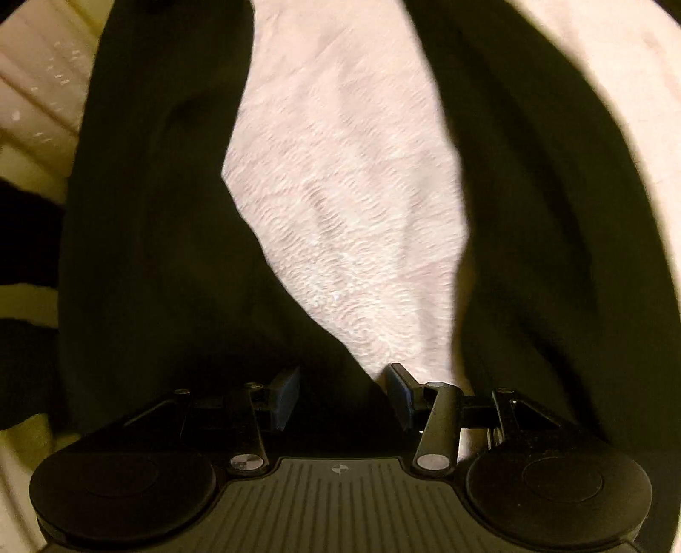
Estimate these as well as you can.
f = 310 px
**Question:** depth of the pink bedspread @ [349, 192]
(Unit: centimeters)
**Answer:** 16.2

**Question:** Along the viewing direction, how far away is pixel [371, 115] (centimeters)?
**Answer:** 16.7

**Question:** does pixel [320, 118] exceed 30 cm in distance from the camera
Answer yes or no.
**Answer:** No.

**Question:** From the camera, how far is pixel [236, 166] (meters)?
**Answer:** 0.167

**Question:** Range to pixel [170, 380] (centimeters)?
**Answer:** 13.5

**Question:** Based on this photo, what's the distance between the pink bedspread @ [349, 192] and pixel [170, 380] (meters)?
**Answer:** 0.133

